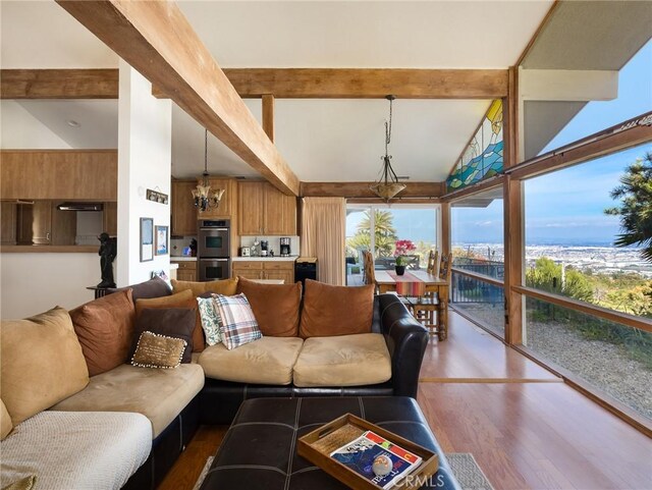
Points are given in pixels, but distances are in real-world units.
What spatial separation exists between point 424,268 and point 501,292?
253cm

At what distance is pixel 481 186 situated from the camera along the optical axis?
15.0 feet

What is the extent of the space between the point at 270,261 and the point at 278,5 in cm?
423

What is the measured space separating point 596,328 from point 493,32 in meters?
3.00

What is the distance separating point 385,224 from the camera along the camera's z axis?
658 cm

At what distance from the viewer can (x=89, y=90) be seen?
12.0 ft

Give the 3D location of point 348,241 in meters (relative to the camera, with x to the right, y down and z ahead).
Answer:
(0.48, -0.06, 6.68)

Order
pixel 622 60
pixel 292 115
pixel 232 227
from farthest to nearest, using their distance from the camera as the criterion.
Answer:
pixel 232 227, pixel 292 115, pixel 622 60

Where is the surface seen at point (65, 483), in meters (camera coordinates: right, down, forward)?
(-0.91, 0.83, 1.10)

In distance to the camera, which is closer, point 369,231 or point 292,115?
point 292,115

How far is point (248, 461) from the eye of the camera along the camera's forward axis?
125 cm

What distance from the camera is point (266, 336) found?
8.96ft

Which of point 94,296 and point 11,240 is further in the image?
point 11,240

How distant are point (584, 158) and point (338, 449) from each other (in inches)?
118

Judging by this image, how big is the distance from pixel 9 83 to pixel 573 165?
602cm

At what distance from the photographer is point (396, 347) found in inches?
85.7

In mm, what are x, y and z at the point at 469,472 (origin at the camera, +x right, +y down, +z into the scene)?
(790, 1253, 1743)

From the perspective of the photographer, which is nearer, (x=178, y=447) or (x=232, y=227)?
(x=178, y=447)

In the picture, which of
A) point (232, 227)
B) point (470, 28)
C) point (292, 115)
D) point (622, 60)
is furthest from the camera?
point (232, 227)

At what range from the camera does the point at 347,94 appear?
3.66m

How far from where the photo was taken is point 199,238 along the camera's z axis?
6113mm

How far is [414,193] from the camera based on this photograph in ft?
21.0

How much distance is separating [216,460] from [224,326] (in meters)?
1.23
